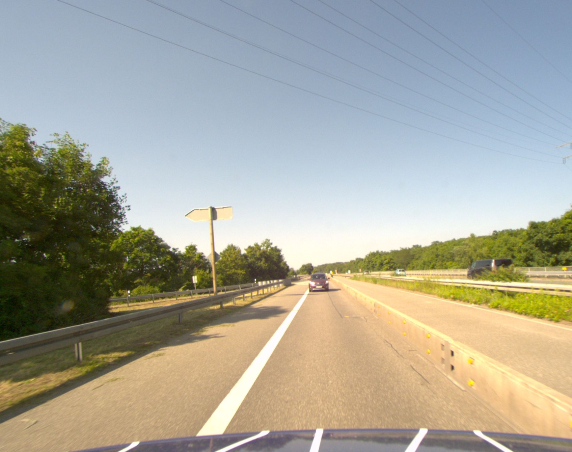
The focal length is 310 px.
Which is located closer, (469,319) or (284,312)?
(469,319)

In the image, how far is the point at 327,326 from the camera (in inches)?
351

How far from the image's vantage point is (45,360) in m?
4.89

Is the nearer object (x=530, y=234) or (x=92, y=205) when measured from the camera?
(x=92, y=205)

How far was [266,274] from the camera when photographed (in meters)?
58.5

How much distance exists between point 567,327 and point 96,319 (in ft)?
52.9

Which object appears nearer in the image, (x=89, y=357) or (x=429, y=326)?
(x=89, y=357)

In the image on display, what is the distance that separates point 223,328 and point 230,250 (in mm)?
48009

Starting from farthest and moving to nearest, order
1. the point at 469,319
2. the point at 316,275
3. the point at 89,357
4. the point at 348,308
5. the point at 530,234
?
1. the point at 530,234
2. the point at 316,275
3. the point at 348,308
4. the point at 469,319
5. the point at 89,357

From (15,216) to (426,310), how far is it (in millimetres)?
16059

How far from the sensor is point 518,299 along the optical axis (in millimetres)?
9684

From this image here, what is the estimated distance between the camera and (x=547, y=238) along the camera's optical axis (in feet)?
96.5

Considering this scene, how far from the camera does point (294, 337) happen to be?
7699mm

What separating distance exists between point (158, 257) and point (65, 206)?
26476 mm

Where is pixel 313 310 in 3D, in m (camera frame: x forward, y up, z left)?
(13.26, -3.75, -1.27)

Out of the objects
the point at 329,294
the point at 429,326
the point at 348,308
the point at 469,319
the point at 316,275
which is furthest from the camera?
the point at 316,275

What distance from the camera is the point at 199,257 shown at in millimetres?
45786

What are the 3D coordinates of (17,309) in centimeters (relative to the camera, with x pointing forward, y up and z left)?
(958, -250, 770)

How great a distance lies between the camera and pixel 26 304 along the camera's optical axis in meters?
10.0

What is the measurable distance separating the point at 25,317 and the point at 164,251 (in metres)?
32.6

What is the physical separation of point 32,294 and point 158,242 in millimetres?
33153

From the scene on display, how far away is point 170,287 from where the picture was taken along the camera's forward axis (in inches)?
1540

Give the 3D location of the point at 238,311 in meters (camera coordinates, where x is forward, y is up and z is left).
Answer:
(13.73, -3.88, 2.09)
